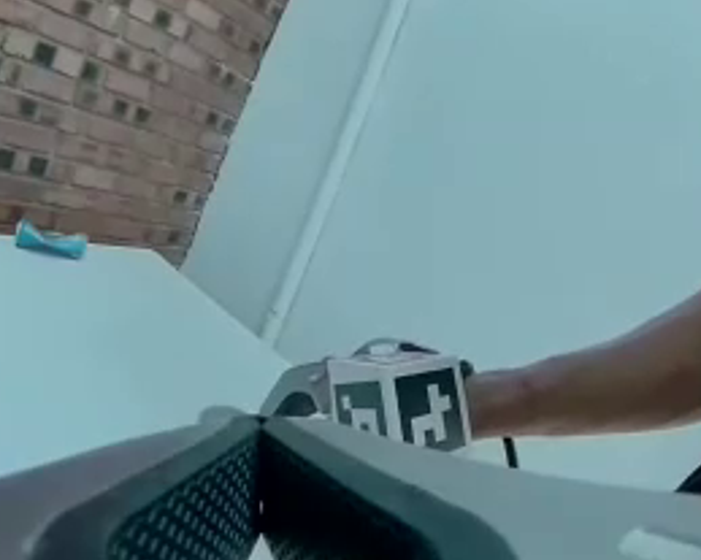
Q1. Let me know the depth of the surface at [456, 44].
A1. Around 79.6 centimeters.

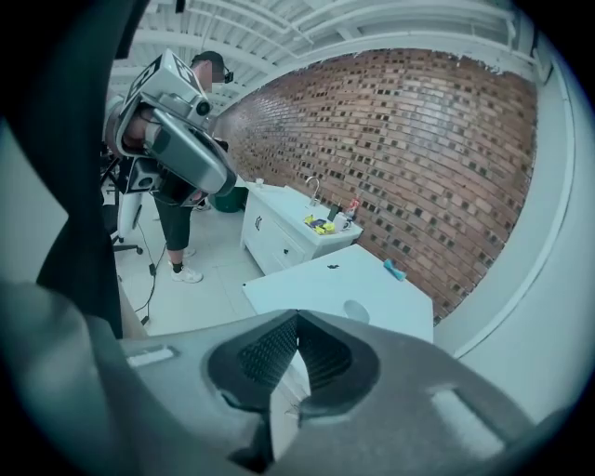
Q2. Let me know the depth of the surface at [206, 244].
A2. Around 147.4 centimeters.

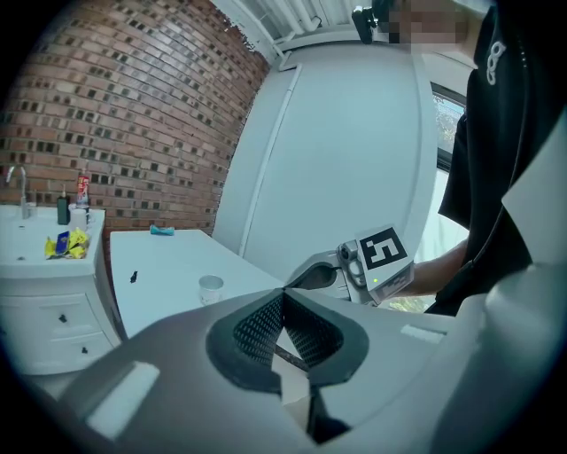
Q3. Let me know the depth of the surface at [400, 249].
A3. Around 13.2 centimeters.

